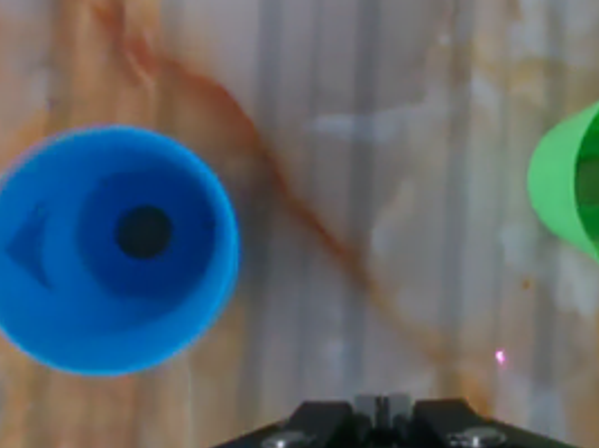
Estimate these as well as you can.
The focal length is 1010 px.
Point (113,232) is 0 inches above the table.
